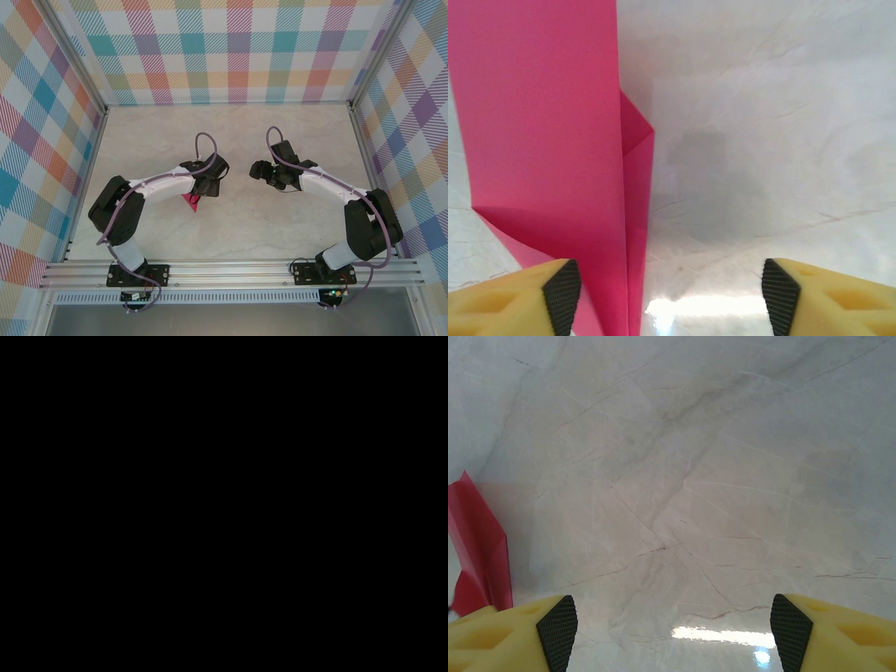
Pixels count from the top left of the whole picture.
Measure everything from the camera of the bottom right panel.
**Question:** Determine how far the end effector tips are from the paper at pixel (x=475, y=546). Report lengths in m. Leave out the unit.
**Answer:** 0.266

